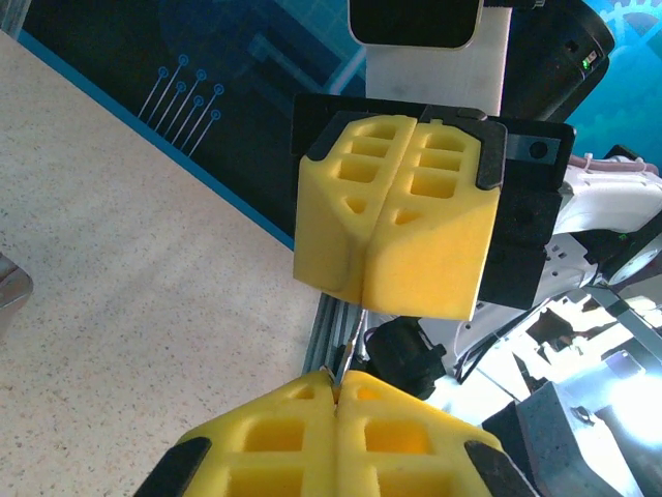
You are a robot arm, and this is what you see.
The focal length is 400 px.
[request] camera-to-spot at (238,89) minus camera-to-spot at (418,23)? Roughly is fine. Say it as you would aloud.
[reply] Fifty-five centimetres.
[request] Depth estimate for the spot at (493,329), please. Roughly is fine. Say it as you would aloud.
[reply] Forty-four centimetres.
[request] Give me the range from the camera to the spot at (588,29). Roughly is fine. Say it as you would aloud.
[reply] Nineteen centimetres.
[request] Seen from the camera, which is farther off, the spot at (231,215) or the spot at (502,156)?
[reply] The spot at (231,215).
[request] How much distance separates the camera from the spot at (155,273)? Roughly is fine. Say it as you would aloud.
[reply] Forty-seven centimetres.
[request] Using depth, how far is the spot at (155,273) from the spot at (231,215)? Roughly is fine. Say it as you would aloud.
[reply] Twenty-three centimetres.
